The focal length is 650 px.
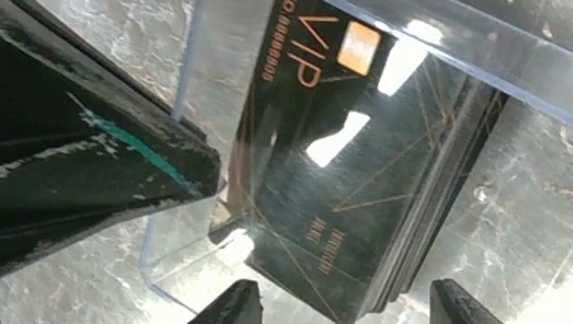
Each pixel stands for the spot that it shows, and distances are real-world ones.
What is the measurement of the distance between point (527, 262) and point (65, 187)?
12.8 centimetres

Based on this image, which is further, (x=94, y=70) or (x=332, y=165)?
(x=332, y=165)

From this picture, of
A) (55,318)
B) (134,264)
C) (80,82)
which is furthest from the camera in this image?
(55,318)

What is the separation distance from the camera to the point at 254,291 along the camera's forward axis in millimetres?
137

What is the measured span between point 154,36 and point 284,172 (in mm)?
92

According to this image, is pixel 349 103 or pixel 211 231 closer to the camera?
pixel 349 103

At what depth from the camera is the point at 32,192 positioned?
0.473 feet

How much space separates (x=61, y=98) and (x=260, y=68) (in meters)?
0.053

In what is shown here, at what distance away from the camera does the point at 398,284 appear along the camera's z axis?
188mm

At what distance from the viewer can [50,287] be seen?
1.038ft

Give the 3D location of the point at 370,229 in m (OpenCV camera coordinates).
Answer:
(0.023, 0.018, 0.172)

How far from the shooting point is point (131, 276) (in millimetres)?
284

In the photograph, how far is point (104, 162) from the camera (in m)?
0.151

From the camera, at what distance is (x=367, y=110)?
16.3cm

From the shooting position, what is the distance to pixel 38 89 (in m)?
0.135

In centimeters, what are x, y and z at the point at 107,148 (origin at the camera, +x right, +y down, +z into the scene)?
(-3.9, -0.3, 15.0)

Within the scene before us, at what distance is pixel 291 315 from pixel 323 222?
75mm

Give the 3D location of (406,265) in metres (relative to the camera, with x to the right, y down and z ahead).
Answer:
(0.035, 0.030, 0.183)

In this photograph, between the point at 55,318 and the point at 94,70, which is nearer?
the point at 94,70

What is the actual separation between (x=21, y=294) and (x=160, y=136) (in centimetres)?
21.6

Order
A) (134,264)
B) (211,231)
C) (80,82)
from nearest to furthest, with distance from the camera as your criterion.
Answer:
(80,82) < (211,231) < (134,264)

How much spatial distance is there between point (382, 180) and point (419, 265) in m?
0.046

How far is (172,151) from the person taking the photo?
159mm
